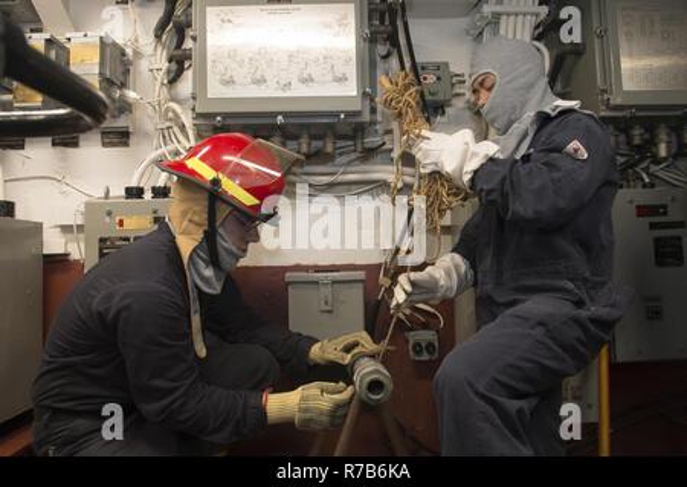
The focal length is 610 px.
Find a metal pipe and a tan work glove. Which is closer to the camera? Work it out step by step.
Metal pipe: pixel (603, 403), depth ≈ 170.1 cm
Tan work glove: pixel (310, 405), depth ≈ 152.7 cm
Comparison: 152.7 < 170.1
Answer: tan work glove
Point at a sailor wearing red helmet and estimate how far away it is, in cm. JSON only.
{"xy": [183, 328], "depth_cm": 144.0}
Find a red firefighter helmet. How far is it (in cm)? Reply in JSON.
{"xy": [237, 171], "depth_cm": 153.4}
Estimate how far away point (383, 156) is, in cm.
221.5
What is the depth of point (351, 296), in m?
1.950
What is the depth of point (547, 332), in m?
1.427
